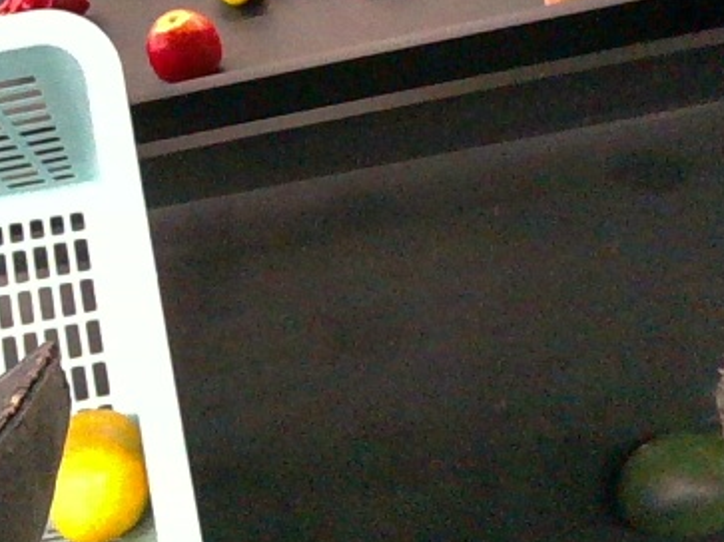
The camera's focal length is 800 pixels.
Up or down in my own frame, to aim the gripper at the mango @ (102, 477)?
down
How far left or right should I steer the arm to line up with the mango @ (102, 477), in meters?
left 0.115 m
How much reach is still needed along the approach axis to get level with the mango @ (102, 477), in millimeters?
210 mm
